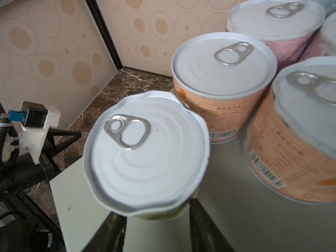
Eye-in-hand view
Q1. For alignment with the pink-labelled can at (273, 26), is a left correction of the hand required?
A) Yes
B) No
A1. B

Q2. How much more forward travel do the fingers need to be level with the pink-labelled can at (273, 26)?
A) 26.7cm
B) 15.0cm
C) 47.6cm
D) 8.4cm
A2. D

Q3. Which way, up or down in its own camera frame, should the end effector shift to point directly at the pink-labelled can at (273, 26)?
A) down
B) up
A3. B

